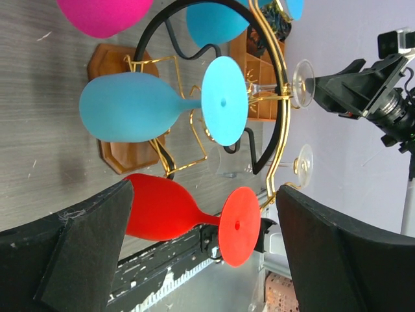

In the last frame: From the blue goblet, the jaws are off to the right as seen in the photo.
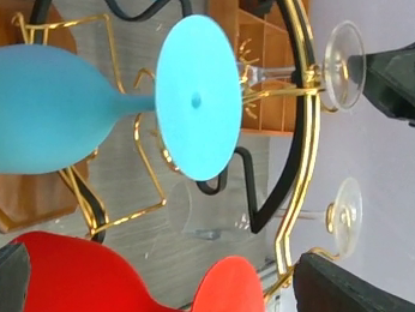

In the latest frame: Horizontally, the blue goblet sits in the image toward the left.
